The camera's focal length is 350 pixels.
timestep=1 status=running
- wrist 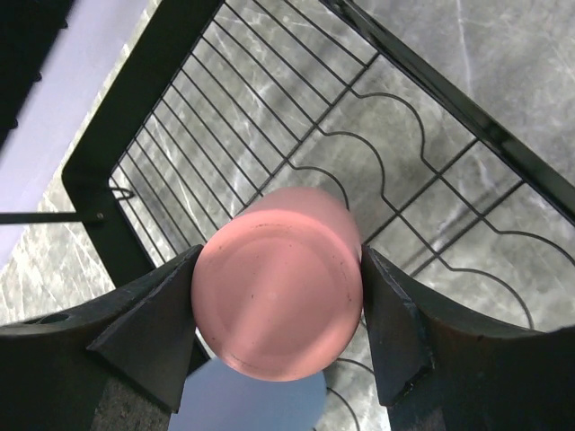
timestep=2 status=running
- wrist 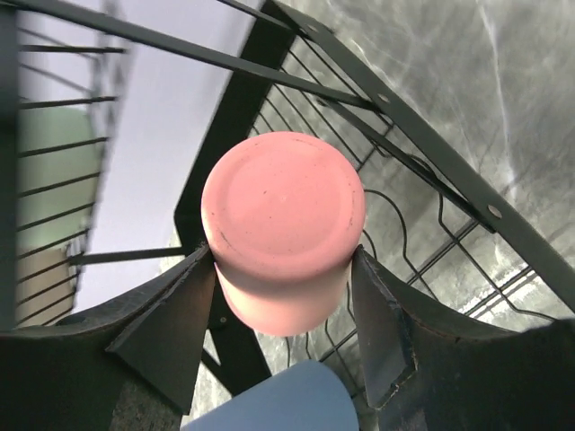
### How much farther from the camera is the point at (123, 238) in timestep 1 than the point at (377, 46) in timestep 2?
5.5 cm.

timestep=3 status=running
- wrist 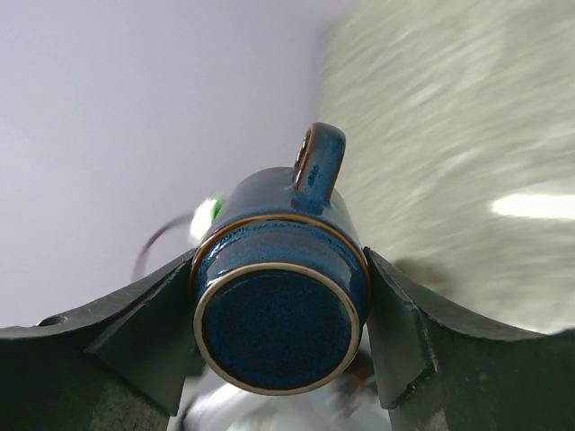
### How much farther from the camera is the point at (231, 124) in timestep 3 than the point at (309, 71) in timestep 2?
48.4 cm.

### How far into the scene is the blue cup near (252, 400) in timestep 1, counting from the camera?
20.0 cm.

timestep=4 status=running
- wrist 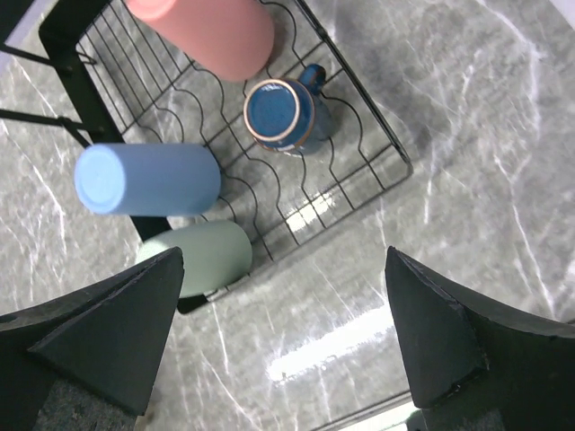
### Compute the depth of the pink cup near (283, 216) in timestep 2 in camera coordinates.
13.5 cm.

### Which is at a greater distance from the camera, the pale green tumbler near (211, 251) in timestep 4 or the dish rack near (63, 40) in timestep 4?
The dish rack.

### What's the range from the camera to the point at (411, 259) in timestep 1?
25.4 cm.

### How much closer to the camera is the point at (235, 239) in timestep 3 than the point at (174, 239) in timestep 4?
20.8 cm.

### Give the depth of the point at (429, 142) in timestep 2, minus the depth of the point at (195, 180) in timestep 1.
-15.8 cm.

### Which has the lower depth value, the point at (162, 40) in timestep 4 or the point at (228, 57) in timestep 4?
The point at (228, 57) in timestep 4.

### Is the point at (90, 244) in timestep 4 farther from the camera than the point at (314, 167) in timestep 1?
Yes.

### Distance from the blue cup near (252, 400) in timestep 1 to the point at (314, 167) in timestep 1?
17.5 cm.

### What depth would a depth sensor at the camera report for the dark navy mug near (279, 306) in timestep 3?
10.3 cm.

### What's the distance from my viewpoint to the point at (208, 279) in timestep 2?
14.1 cm.

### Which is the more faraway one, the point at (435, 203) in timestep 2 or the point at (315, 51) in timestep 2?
The point at (315, 51) in timestep 2.

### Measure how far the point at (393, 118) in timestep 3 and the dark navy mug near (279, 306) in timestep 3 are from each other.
60.2 cm.

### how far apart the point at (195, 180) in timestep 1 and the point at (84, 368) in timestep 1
30.1 cm.

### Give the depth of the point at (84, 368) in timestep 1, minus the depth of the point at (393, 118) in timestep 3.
-57.5 cm.

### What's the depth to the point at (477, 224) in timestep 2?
22.6 cm.

